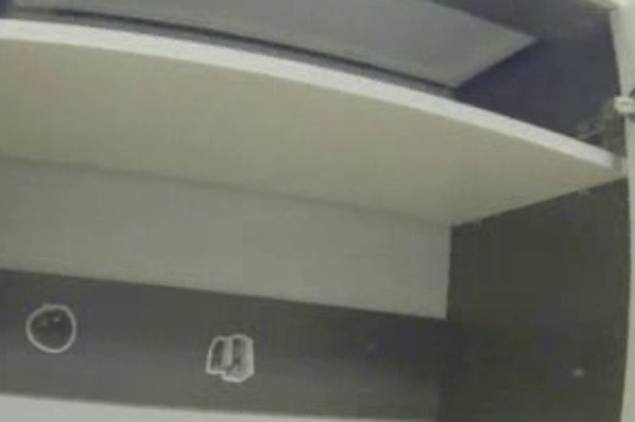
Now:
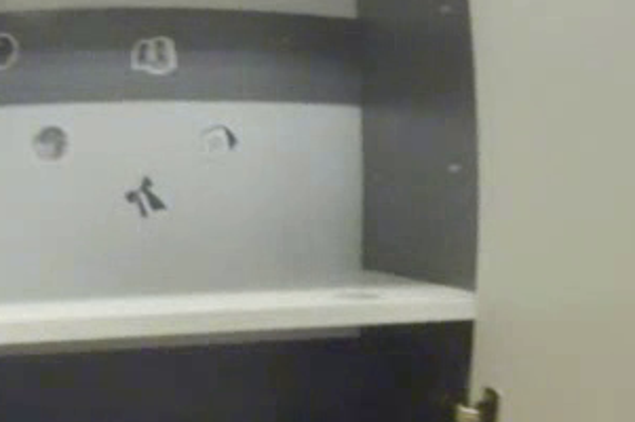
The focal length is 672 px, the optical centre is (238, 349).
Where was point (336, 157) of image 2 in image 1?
out of view
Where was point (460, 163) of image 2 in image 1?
out of view
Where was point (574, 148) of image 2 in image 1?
out of view
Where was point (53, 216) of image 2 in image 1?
out of view
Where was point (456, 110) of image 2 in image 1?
out of view
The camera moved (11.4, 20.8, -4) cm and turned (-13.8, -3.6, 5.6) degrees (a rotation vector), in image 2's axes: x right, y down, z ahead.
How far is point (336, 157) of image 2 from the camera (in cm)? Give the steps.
In image 1: out of view, so can't triangulate
Depth ≈ 71.3 cm
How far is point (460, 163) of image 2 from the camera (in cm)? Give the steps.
In image 1: out of view, so can't triangulate
Depth ≈ 51.4 cm
